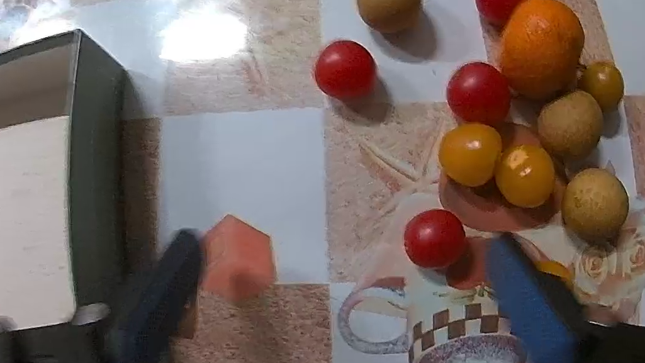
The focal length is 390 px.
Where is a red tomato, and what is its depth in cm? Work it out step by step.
Pixel: (345, 68)
Endpoints: (316, 60), (373, 79)
Apparent size = √((373 − 316)² + (79 − 60)²) = 60 px
Actual size ≈ 2.1 cm
Distance = focal length × actual size / apparent size = 390 × 2.1 / 60 = 13.7 cm
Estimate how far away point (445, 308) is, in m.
0.125
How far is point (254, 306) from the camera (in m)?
0.127
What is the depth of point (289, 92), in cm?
14.6
